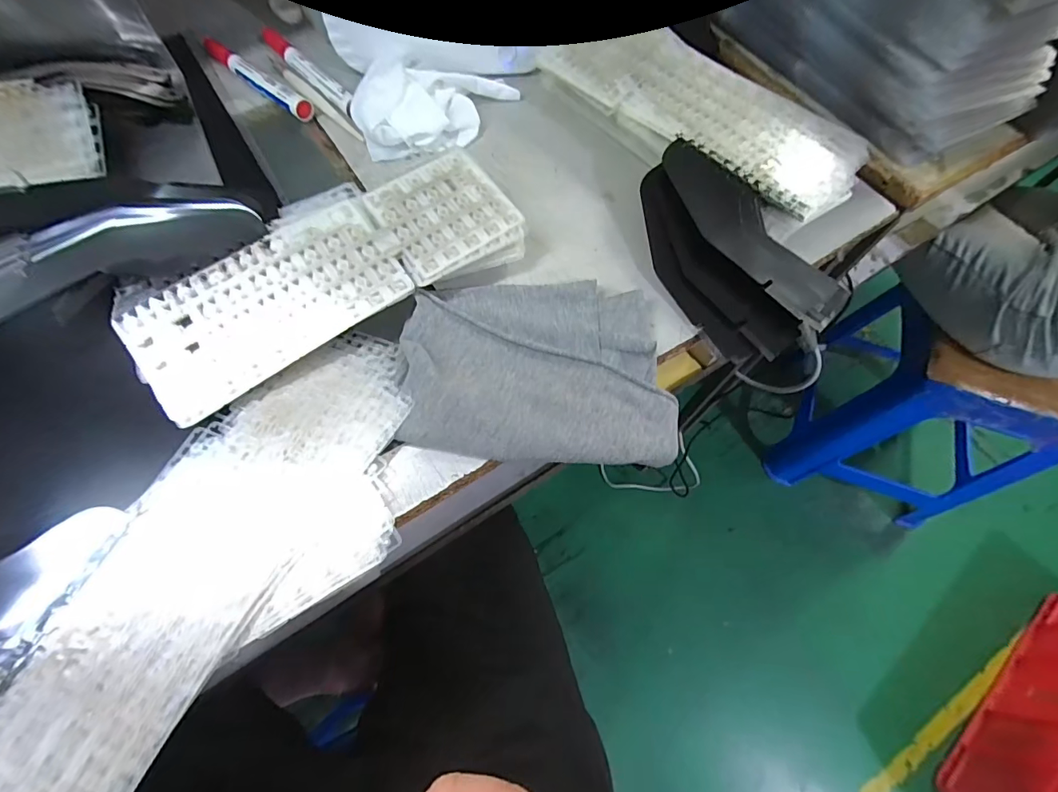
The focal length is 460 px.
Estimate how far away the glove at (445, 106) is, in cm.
37.4
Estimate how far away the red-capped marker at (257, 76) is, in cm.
40.7
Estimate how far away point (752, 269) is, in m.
0.288
